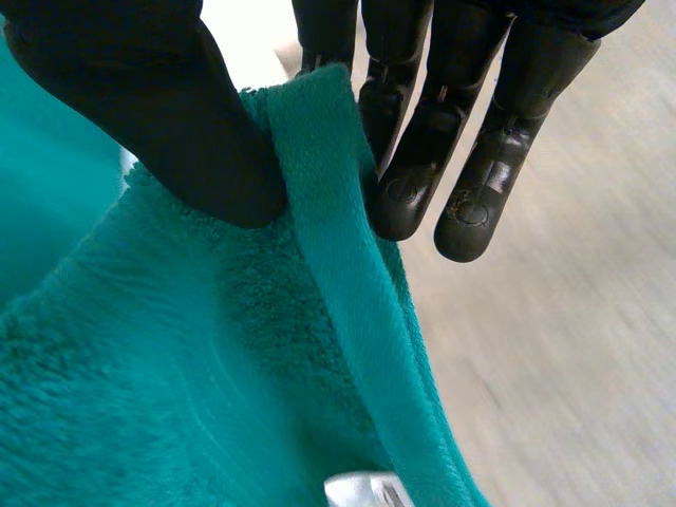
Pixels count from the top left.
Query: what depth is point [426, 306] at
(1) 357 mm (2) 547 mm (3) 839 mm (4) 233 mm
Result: (2) 547 mm
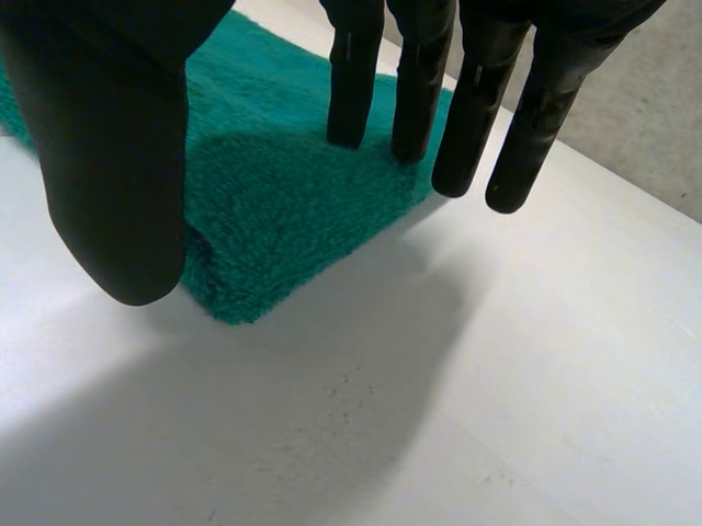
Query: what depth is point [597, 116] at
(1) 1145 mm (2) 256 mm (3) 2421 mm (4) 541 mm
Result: (4) 541 mm
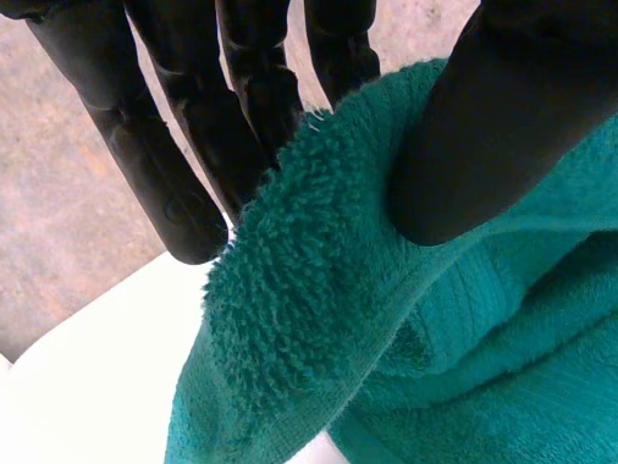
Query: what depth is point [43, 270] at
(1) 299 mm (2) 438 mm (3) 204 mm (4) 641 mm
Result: (4) 641 mm
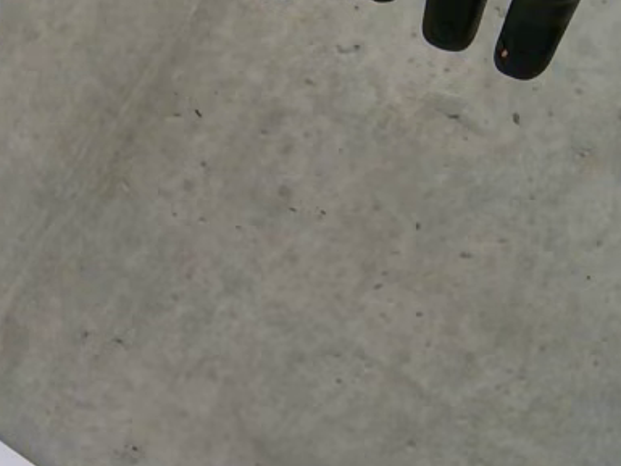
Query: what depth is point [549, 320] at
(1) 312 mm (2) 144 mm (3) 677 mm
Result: (3) 677 mm
